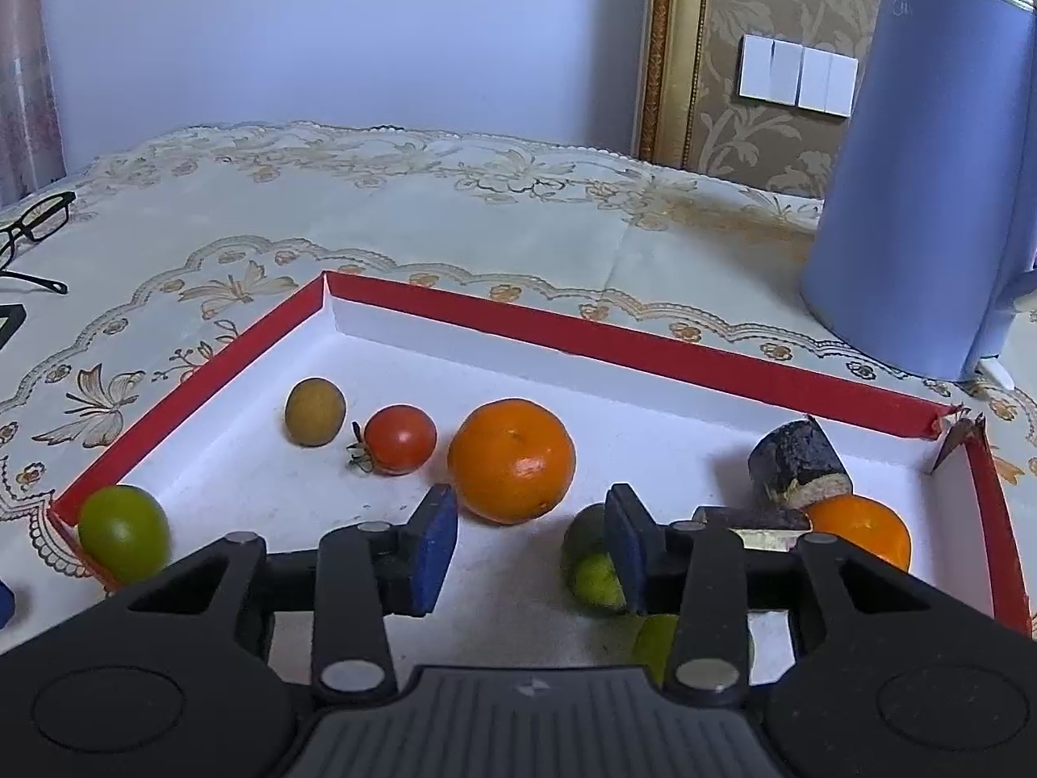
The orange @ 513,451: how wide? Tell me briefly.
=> 1.6 inches, roughly.
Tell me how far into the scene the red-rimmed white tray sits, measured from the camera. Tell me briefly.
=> Roughly 10.2 inches.
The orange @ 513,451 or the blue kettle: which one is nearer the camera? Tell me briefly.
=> The orange, by the look of it.
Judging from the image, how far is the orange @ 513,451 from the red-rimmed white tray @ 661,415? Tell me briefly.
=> Close to 3.5 inches.
